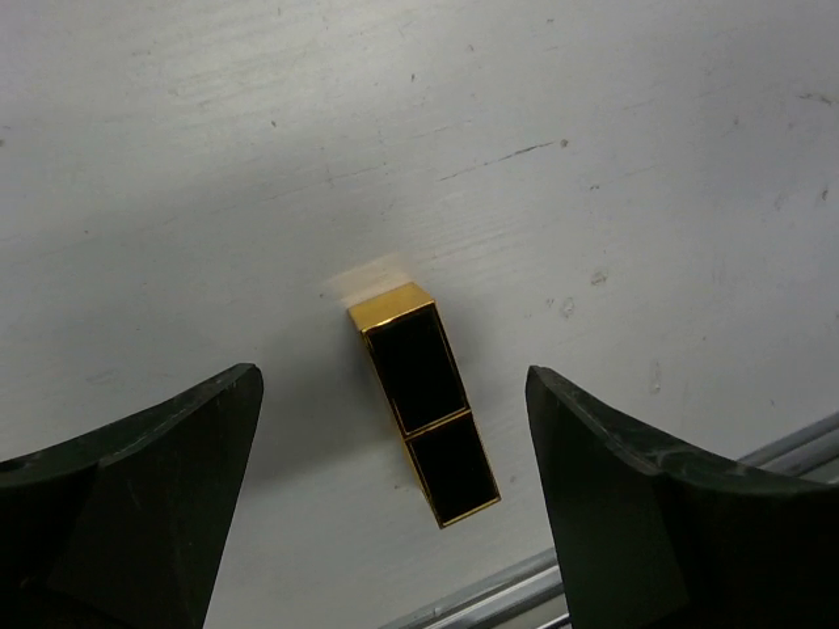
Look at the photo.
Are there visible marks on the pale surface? Yes, scratches and specks.
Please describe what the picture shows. A small rectangular object with black faces and gold edges lies on a scuffed, light grey surface between two dark gripper fingers.
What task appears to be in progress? Apparently picking up or placing a small black-and-gold object.
